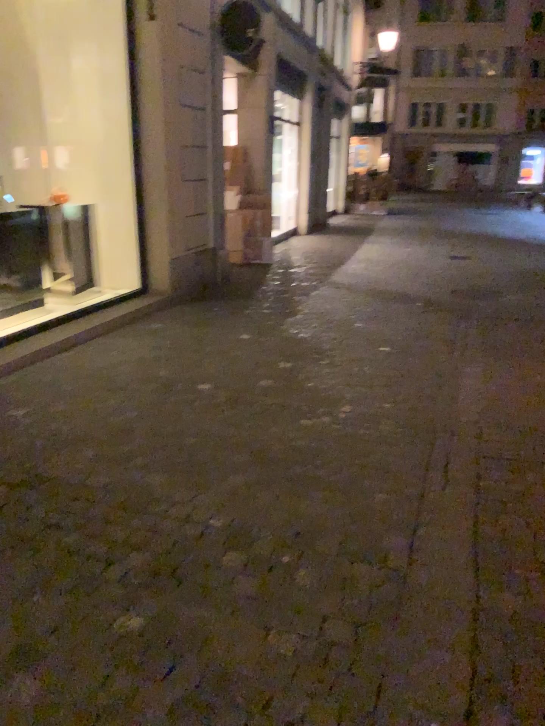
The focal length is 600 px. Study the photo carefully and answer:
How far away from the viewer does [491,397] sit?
3998mm

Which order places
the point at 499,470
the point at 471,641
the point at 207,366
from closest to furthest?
the point at 471,641 < the point at 499,470 < the point at 207,366

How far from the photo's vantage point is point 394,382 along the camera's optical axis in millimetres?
4152

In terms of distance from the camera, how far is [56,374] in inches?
159

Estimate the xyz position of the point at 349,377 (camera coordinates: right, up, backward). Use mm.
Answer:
(545, -156, -4223)

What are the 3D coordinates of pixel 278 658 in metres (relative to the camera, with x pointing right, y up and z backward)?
(0.02, -0.91, -1.80)

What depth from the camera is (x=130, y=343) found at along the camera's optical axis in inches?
188

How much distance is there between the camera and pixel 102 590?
2.05m

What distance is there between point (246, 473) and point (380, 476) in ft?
2.11

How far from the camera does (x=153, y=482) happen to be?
109 inches

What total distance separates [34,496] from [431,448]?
6.51ft

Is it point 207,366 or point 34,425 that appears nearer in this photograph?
point 34,425

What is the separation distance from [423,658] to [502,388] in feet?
8.81

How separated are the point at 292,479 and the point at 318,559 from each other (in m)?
0.61

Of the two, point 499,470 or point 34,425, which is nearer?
point 499,470

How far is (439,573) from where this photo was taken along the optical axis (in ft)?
7.26

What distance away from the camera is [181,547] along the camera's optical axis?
2297 mm

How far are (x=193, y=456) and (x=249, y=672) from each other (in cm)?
138

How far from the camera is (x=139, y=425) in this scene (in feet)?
11.0

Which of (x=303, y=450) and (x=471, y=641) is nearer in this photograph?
(x=471, y=641)

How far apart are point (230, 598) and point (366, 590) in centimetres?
48

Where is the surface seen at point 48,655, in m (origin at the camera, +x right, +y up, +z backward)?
(-0.66, -0.88, -1.77)

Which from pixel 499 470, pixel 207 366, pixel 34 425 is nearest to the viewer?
pixel 499 470
